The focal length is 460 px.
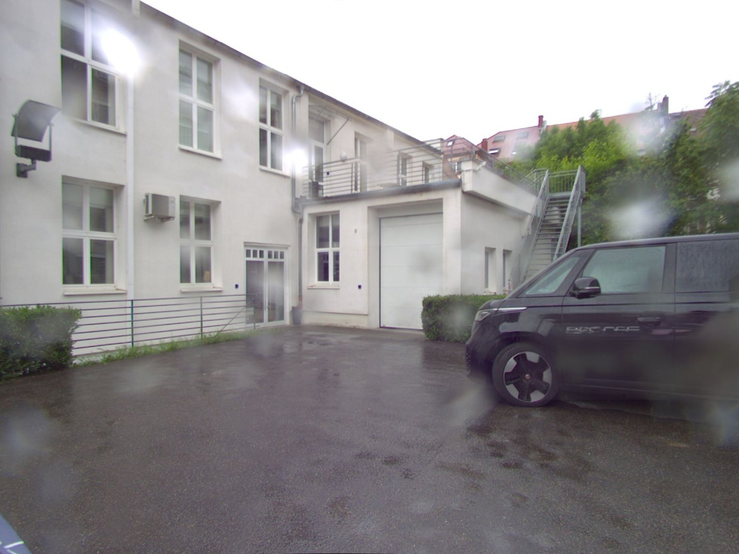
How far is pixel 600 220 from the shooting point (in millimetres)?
20557

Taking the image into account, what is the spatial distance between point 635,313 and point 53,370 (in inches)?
300

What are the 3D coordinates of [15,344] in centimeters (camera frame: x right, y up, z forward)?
(-504, -93, 628)

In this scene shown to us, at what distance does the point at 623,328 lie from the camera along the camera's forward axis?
4.93m

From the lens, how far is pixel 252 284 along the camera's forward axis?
53.9ft

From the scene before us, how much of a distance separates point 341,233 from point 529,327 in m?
9.62

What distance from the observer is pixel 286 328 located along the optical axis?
1454 centimetres

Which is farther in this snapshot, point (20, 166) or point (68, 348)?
point (20, 166)

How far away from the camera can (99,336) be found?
9822mm

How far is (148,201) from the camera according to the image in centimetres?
1047

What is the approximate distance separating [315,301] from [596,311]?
10758mm

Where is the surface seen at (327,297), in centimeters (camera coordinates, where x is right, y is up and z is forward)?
(-135, -62, 1467)

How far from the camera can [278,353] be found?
581 inches

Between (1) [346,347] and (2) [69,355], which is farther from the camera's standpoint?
(1) [346,347]

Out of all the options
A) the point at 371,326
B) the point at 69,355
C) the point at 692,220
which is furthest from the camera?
the point at 692,220

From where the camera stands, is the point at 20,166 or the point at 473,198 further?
the point at 473,198

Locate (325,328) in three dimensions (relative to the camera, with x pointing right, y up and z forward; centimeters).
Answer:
(-141, -157, 1453)

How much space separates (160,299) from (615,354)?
8.15 meters

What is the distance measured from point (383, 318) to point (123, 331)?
24.1 feet

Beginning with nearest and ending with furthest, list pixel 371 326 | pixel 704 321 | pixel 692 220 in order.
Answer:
1. pixel 704 321
2. pixel 371 326
3. pixel 692 220

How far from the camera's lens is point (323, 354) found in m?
14.8

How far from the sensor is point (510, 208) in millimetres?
15769

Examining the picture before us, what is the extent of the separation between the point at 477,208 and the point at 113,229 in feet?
31.2
